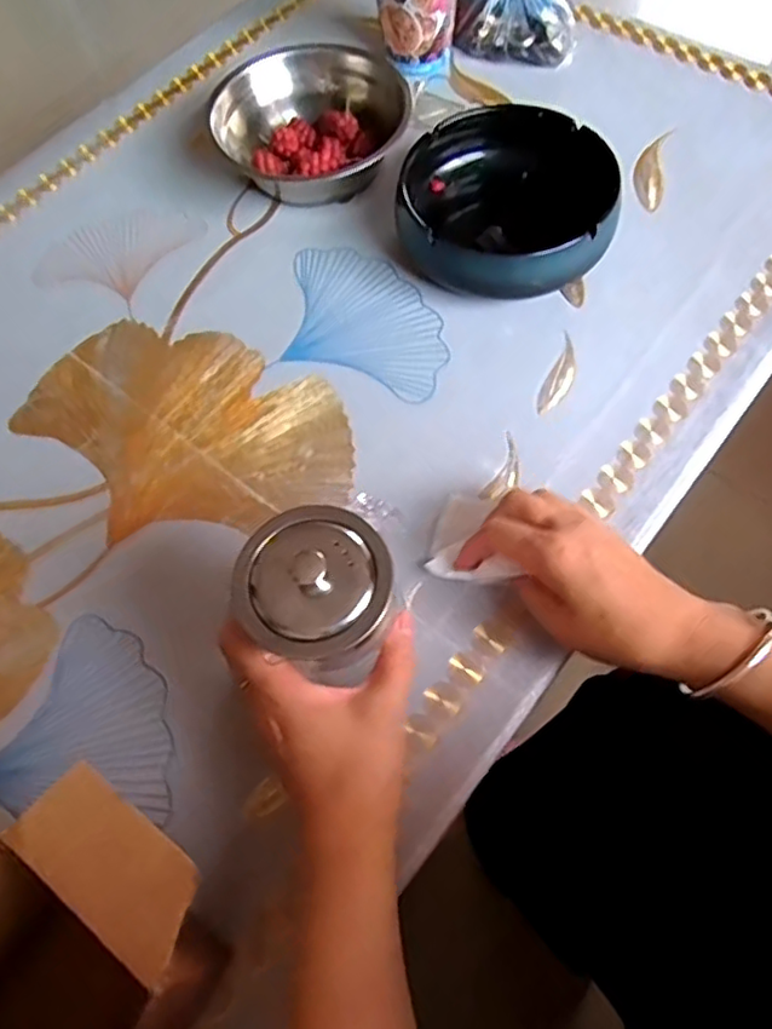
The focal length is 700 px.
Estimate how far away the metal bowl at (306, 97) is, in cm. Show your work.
Opposite edges: (207, 115), (411, 115)
Real size: about 17.0 cm
Size in the image = 411 - 207 = 204 px
Distance from the camera = focal length * real size / size in the image = 700 * 17.0 / 204 = 58.3 cm
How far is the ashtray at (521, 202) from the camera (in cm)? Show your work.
Opposite edges: (394, 200), (620, 200)
Real size: about 17.1 cm
Size in the image = 620 - 394 = 226 px
Distance from the camera = focal length * real size / size in the image = 700 * 17.1 / 226 = 53.0 cm
